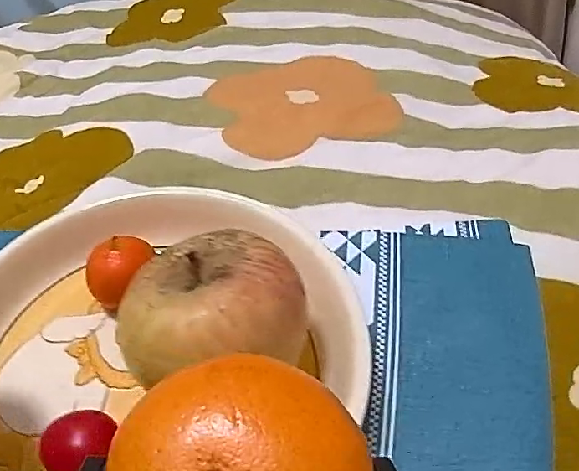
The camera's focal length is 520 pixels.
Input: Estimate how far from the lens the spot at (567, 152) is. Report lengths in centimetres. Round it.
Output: about 60 centimetres
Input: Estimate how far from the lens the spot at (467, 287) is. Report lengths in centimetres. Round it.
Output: about 25 centimetres
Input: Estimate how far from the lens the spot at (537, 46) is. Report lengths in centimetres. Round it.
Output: about 94 centimetres
